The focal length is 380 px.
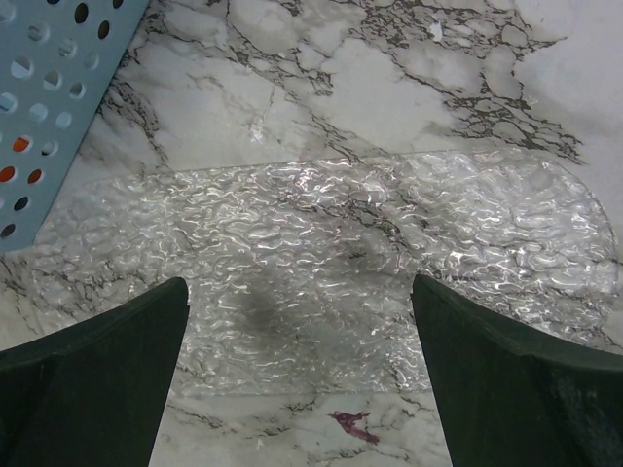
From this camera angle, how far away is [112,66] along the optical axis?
184 mm

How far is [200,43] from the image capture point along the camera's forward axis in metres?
0.188

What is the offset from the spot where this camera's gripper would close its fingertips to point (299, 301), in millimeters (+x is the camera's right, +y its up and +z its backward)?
(-2, -13, -44)

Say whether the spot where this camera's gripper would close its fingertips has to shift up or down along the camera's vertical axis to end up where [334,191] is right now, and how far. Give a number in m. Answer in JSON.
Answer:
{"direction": "up", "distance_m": 0.042}

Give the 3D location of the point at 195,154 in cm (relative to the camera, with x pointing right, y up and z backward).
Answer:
(-6.0, 4.1, -19.2)

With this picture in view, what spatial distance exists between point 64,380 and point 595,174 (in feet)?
0.711

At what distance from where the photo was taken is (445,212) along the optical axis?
0.603 feet

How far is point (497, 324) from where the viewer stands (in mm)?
92

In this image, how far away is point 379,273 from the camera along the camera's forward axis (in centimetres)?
18.9

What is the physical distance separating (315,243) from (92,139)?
12.8cm

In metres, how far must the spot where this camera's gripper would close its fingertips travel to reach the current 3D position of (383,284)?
0.056

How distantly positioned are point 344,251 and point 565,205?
0.352ft

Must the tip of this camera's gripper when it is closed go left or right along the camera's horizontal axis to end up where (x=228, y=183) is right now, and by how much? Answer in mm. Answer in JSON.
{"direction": "left", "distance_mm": 38}

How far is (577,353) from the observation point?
0.236 feet

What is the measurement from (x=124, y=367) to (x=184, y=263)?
10.2cm

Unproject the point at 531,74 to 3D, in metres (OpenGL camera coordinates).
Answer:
(0.102, 0.076, -0.176)

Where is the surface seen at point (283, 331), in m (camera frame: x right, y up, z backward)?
(-0.016, -0.049, -0.195)

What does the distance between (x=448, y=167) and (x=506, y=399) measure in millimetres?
128

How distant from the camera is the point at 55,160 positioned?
18.2 cm

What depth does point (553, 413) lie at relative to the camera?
0.061 m

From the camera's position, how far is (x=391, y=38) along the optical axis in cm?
18.0

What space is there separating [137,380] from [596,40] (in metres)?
0.232
